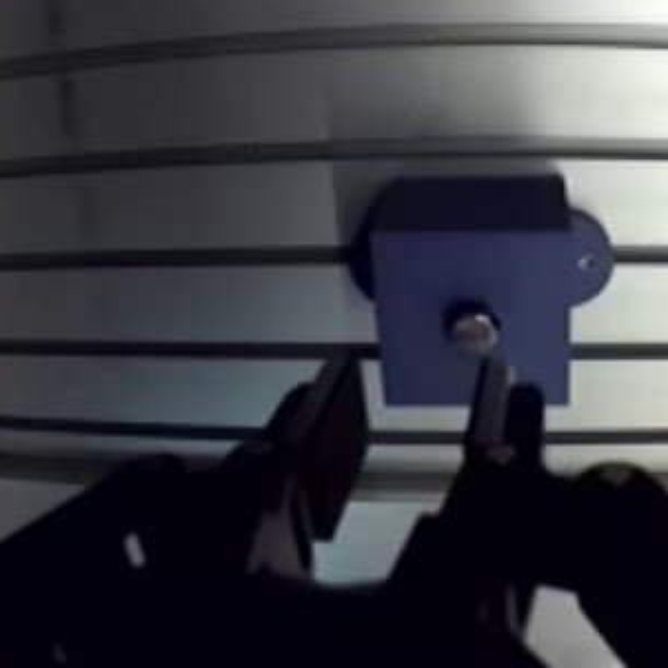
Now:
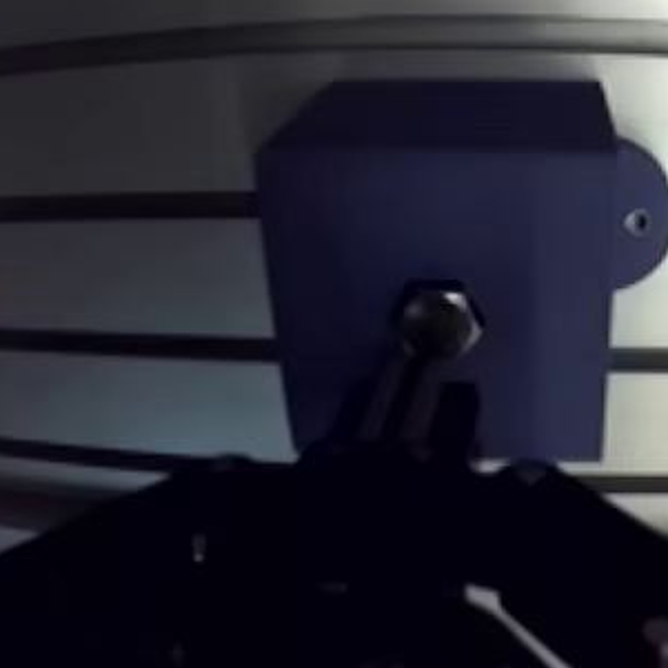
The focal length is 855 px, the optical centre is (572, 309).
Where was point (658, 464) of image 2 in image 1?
[607, 421]
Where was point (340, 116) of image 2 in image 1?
[410, 208]
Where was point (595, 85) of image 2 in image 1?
[560, 178]
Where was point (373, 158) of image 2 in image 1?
[436, 237]
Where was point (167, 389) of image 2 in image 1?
[273, 380]
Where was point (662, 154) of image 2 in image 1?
[602, 219]
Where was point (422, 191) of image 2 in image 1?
[464, 255]
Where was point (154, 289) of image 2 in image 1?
[268, 311]
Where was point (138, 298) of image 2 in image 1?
[256, 317]
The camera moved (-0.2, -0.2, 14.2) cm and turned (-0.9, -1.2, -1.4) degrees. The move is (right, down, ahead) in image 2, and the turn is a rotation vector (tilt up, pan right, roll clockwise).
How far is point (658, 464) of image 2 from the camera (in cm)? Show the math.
Same point in image 1: (607, 421)
Lens distortion: small
Without the rotation = (607, 421) rotated by (0.9, 1.2, 1.4) degrees = (622, 409)
Shift in y = 409 - 464 = -55 px
Pixels from centre = 409 - 309 = 100 px
Depth = (focal length * move down - pixels from centre * move ahead) / shift = (855 * (-0.2) - 100 * 14.2) / (-55) = (-171 - 1420) / (-55) = -1591 / (-55) = 28.9 cm
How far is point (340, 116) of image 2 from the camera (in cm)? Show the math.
Same point in image 1: (410, 208)
Lens distortion: too large to triangulate
Depth by eye ~ 18.7 cm
